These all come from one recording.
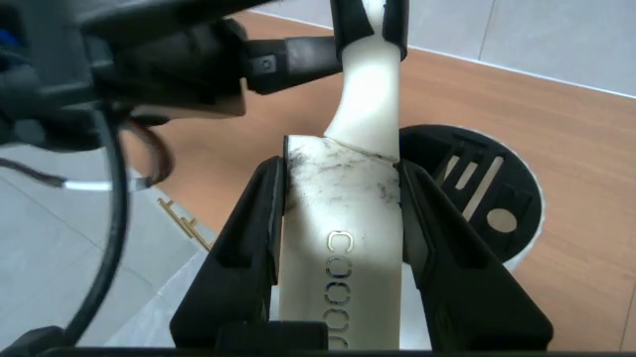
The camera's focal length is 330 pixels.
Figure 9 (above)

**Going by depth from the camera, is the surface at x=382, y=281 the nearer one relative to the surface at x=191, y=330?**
No.

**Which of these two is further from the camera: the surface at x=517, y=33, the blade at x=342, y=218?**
Probably the surface at x=517, y=33.

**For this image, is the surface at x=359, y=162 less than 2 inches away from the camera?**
No.

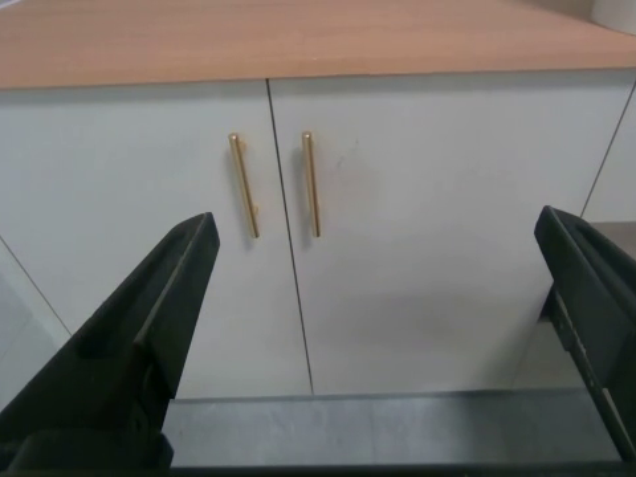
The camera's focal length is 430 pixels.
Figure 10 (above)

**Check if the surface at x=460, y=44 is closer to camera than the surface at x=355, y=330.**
Yes.

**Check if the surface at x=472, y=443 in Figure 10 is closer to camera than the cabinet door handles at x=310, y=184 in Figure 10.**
No.

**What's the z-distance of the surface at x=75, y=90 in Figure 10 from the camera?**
Estimated at 18.2 inches.

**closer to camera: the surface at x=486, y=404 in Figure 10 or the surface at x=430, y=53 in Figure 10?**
The surface at x=430, y=53 in Figure 10 is nearer.

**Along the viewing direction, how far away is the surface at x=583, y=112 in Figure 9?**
It's about 22.1 inches away.

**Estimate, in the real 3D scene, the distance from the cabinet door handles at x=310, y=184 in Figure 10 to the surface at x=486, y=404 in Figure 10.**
They're about 29.6 inches apart.

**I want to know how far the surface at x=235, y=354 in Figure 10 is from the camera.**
Close to 31.1 inches.

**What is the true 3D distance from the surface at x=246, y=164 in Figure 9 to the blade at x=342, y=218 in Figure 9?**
Looks like 19.7 inches.

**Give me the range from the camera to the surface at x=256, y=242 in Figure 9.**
About 3.5 inches from the camera.

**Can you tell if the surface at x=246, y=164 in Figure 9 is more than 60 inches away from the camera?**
No.

